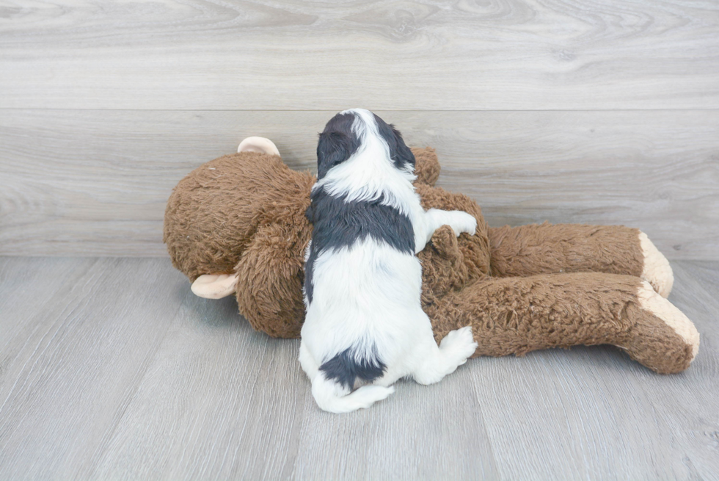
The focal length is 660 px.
Length of the straight line joining the black and white puppy located at <370, 269> and the brown stuffed animal located at <457, 273>? Round it. Reply in plain English.
Answer:
13cm
Which is the closer of the two, point <533, 164> or point <444, 408>? Reply in plain English.
Answer:
Going with point <444, 408>.
Which of point <425, 62> and the black and white puppy located at <370, 269> is the camera farther from? Reply in plain English.
Answer:
Probably point <425, 62>.
What depth would a depth sensor at the camera report for the brown stuffed animal located at <457, 273>? Round it. Reply in plain English.
Answer:
About 68cm.
Is point <343, 352> less than 30cm out from the lens? Answer yes or no.
Answer:
no
What is the distance between point <343, 352> and point <444, 408>, measured point to point? Round it. Reply in plain English.
Answer:
About 11cm.
Please compute the straight-line distance between point <533, 164> and point <425, 62>. Round it. Reply in plain English.
Answer:
19cm
